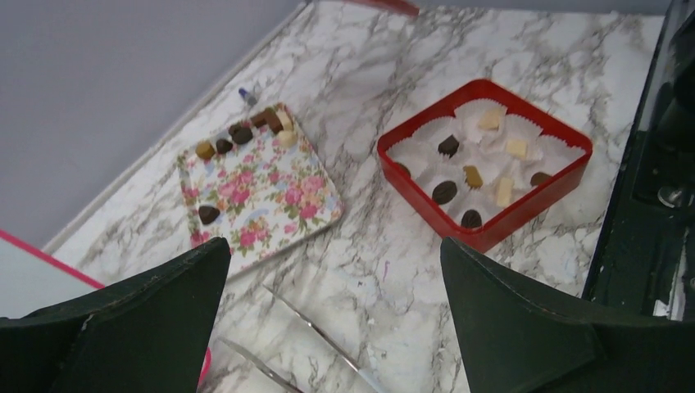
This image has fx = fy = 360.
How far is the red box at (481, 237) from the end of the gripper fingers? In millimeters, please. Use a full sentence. The gap between the jaw tips and the red box at (481, 237) is about 261 millimeters.
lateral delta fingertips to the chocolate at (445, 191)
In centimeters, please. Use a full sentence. For the fingers to line up with the chocolate at (445, 191), the hand should shift 12.6 centimeters to the right.
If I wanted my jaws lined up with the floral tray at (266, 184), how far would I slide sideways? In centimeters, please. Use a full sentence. Centering the tool tip on the floral tray at (266, 184) calls for a sideways translation of 11.8 centimeters to the left.
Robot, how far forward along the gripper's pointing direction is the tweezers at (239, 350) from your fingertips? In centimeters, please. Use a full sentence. The approach-axis offset between the TCP and the tweezers at (239, 350) is 4.6 centimeters.
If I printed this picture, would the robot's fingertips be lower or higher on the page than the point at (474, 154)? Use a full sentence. In the picture, the robot's fingertips appear lower than the point at (474, 154).
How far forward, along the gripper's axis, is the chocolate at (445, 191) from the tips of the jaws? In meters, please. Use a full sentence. The approach depth from the fingertips to the chocolate at (445, 191) is about 0.209 meters.
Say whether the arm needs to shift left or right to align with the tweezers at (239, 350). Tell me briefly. The tweezers at (239, 350) is positioned to the gripper's left.
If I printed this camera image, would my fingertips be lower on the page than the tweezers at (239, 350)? No.
